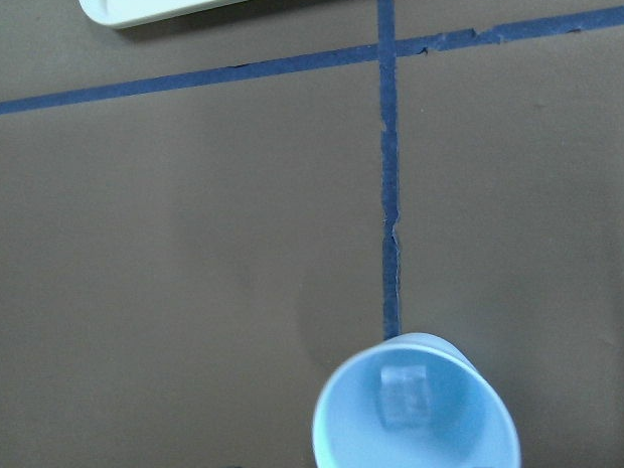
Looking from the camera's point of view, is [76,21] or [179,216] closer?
[179,216]

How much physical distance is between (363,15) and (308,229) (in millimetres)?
131

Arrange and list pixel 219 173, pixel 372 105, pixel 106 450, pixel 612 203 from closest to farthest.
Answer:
pixel 612 203 → pixel 372 105 → pixel 219 173 → pixel 106 450

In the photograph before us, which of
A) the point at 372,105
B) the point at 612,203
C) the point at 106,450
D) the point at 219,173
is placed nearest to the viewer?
the point at 612,203

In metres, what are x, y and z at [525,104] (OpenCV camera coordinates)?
(0.113, -0.069, 0.245)

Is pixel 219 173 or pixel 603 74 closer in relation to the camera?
pixel 603 74

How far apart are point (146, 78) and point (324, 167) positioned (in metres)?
0.145

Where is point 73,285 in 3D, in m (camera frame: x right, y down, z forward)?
(-0.170, 0.037, 0.335)

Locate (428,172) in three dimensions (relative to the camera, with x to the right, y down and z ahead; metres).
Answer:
(0.065, -0.034, 0.260)

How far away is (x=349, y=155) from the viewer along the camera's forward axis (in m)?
0.274

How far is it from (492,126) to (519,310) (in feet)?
0.326

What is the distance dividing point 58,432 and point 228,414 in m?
0.139

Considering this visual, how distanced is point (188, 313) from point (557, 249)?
0.727 ft

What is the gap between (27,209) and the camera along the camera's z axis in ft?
1.148

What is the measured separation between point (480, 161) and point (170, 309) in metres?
0.213

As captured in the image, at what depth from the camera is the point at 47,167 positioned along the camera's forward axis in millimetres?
345

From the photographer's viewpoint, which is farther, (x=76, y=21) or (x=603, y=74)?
(x=76, y=21)

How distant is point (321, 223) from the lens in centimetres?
27.8

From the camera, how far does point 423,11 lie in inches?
10.37

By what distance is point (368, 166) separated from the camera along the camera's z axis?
10.65 inches

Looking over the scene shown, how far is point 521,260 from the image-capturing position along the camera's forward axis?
0.244 meters

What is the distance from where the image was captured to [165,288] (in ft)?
1.020

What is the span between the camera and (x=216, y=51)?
304 millimetres
